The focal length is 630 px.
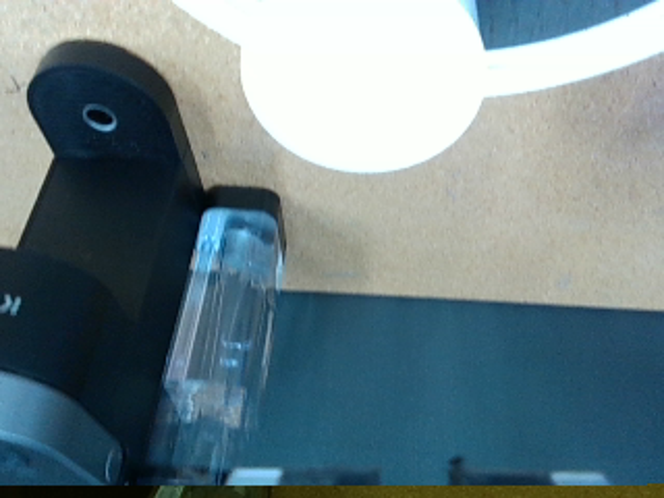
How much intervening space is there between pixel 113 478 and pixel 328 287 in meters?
0.396

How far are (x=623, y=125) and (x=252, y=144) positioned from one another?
1.079 feet

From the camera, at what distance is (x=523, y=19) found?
0.260m

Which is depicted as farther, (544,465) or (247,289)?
(544,465)

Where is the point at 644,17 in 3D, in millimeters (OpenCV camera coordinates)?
(118, -90, 250)

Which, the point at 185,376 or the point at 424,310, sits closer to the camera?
the point at 185,376

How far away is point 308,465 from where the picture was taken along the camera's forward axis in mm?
718

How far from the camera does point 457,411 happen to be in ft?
2.439

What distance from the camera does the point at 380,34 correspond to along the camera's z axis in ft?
0.585

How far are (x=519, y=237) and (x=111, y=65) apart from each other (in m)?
0.439

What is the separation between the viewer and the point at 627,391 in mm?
749

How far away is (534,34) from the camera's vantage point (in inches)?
10.42

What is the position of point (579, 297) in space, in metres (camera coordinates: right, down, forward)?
(0.291, 0.061, 0.783)

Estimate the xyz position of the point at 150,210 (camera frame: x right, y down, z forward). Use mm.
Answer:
(-167, -32, 553)

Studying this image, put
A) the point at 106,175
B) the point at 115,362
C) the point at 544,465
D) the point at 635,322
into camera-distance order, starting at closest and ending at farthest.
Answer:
the point at 115,362 < the point at 106,175 < the point at 544,465 < the point at 635,322

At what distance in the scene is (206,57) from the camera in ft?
1.698

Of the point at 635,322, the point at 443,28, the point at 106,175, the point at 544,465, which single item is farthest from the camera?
the point at 635,322

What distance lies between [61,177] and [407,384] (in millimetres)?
444

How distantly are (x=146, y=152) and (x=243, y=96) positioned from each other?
0.345ft

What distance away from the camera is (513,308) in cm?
80.7

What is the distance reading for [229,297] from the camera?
60.2cm

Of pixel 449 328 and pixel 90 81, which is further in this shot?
pixel 449 328

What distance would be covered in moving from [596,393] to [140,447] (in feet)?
1.699
